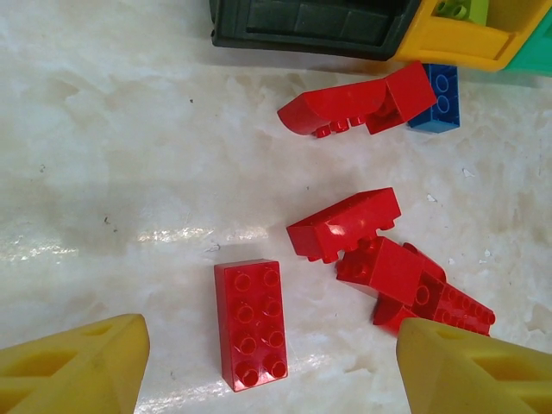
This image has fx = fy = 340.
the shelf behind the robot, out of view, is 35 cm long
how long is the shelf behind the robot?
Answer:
35 cm
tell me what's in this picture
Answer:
several red toy bricks and a blue one lie on a pale marbled surface, with black, yellow and green containers at the top and yellow gripper fingers at the bottom corners.
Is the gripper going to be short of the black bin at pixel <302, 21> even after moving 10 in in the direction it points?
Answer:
no
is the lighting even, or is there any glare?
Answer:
it's fairly bright, with some shiny glare reflecting off the pale surface.
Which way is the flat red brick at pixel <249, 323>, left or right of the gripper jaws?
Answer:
left
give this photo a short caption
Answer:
a yellow gripper hovers over scattered toy bricks near some colourful bins.
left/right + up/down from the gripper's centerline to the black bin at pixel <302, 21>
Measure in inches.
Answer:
0.6 in to the right, 3.3 in up
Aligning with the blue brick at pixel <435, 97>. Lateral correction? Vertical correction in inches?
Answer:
4.8 in to the right, 1.5 in up
